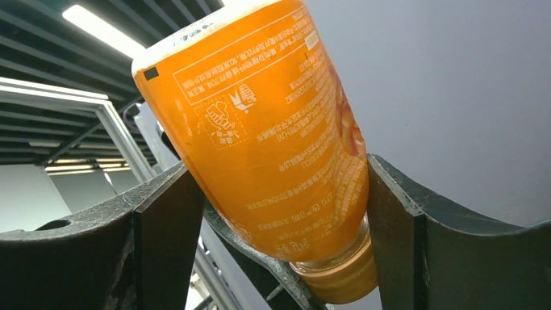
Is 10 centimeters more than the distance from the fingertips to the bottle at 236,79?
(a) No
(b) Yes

b

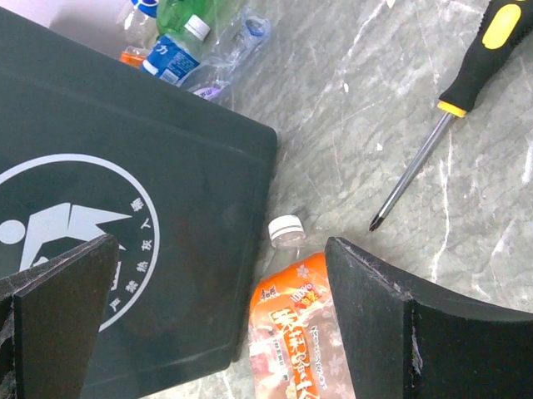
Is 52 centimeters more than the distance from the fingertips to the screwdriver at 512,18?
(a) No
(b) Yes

b

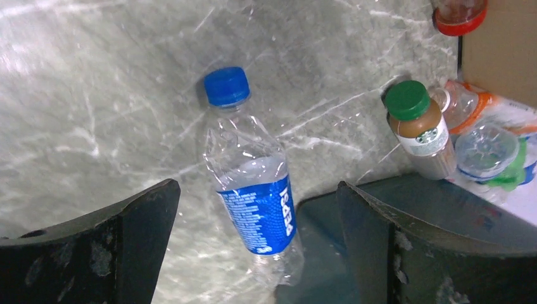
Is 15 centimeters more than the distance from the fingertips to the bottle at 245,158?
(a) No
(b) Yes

b

